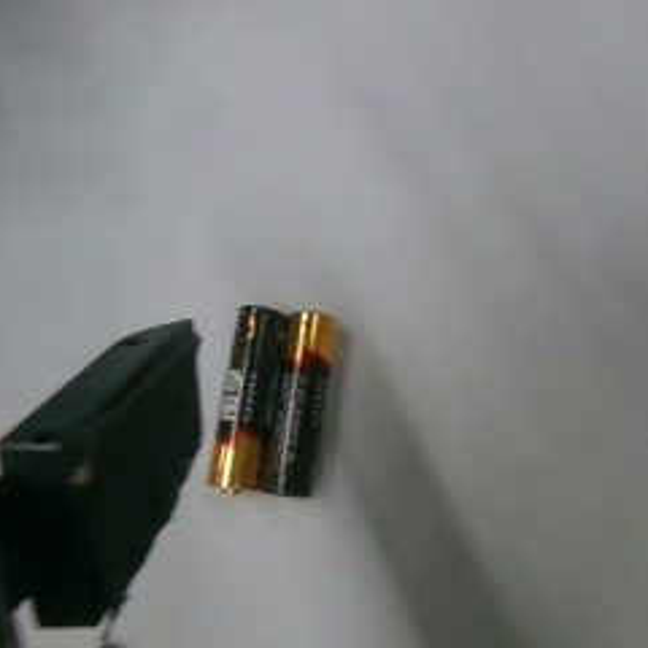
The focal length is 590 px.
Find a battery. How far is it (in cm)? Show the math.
Pixel: (247, 422)
Opposite edges: (234, 493), (263, 309)
Size in pixels = sqrt((263 - 234)^2 + (493 - 309)^2) = 186 px
Real size ≈ 4.9 cm
Distance = focal length * real size / size in pixels = 590 * 4.9 / 186 = 15.5 cm
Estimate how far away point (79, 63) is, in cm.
20.2
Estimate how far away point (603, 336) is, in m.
0.171
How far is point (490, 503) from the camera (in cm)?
16.1
